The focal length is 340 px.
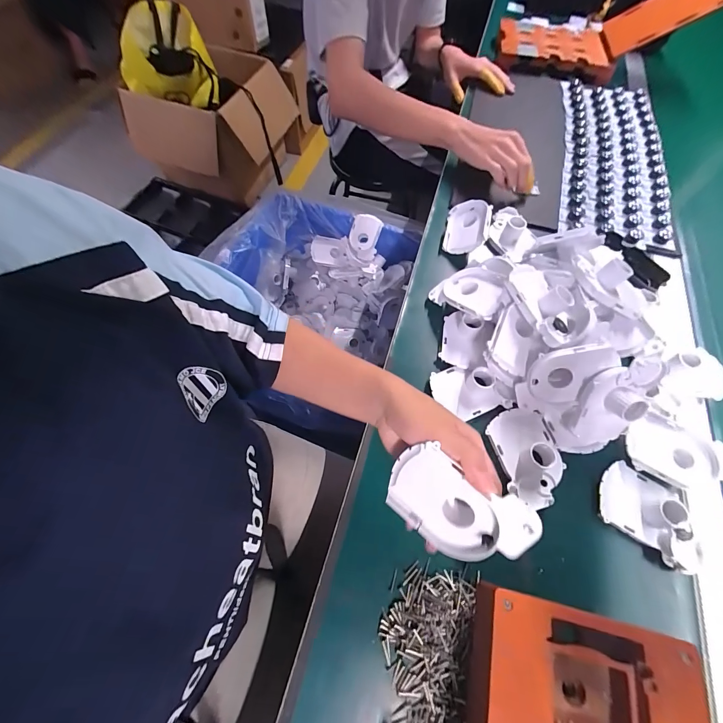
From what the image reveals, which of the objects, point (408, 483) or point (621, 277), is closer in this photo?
point (408, 483)

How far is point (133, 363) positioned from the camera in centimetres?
20.3

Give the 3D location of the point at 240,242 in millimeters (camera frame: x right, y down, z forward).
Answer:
(-259, -255, 719)

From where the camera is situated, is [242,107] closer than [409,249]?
No

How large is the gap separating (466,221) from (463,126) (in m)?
0.178

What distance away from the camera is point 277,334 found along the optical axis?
34.7cm

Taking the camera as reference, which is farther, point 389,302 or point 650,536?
point 389,302

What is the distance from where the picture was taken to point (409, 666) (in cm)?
29.0

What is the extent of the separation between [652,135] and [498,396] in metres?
0.610

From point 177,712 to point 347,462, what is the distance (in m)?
0.344

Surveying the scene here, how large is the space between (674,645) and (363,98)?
0.777 meters

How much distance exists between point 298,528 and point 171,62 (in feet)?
4.523

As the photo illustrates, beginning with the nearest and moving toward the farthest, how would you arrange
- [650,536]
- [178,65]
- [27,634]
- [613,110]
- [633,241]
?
[27,634] < [650,536] < [633,241] < [613,110] < [178,65]

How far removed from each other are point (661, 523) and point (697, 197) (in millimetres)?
1343

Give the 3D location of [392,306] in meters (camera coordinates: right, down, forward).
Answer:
(0.071, -0.125, 0.761)

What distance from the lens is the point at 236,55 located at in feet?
3.990

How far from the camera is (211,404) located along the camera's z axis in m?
0.282

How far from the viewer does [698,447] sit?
14.02 inches

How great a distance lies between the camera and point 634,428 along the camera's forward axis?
367 mm

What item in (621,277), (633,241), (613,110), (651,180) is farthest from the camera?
(613,110)

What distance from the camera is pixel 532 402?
37.9 cm

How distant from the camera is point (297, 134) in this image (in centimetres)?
149.9

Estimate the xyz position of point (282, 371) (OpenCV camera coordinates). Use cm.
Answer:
(-8.1, 1.0, 34.4)
